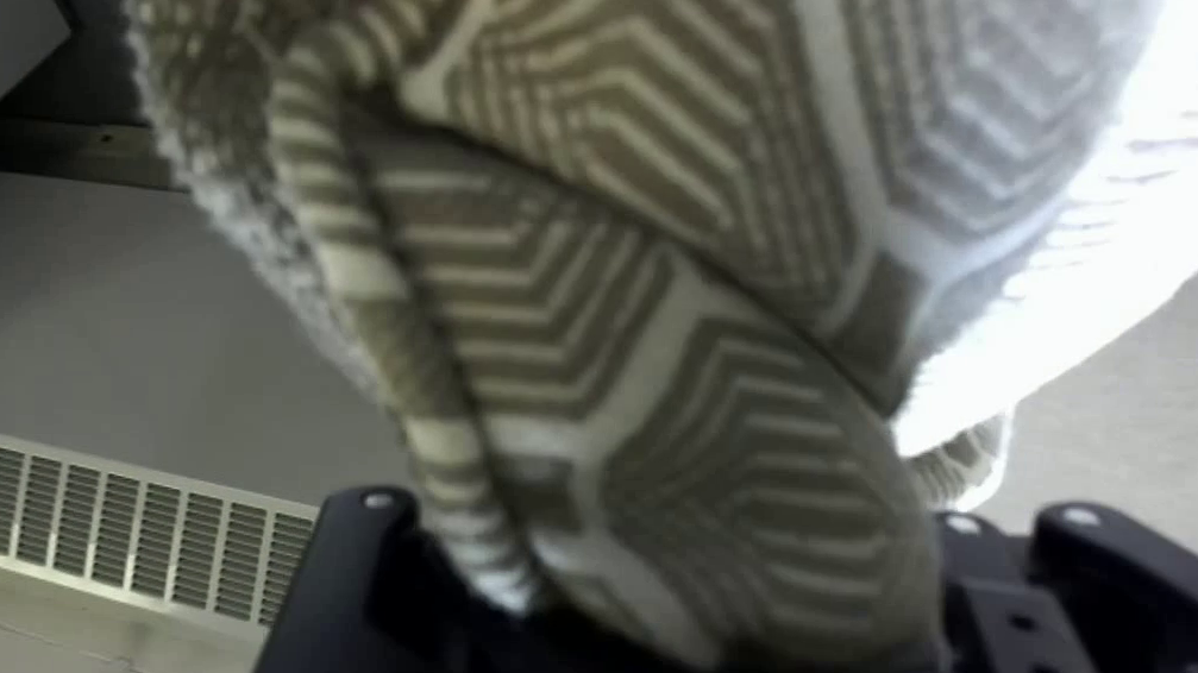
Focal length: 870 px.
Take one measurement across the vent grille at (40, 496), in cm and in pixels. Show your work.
Real span: about 14.7 cm
Edges: (24, 570), (52, 449)
Span in the image = sqrt((52 - 24)^2 + (570 - 449)^2) = 124 px
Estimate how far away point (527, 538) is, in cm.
8.8
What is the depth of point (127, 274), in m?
1.159
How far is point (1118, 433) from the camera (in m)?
0.424
